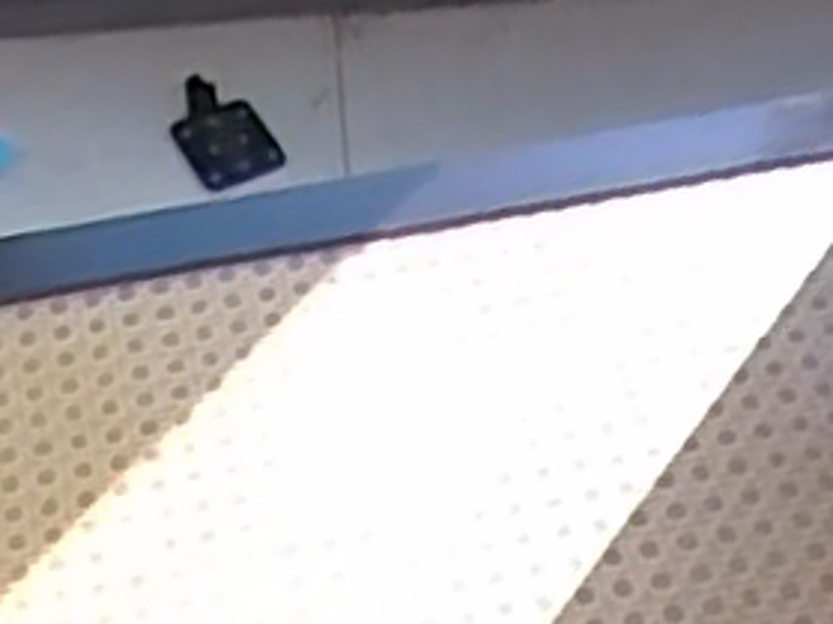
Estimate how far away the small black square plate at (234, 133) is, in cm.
109.7
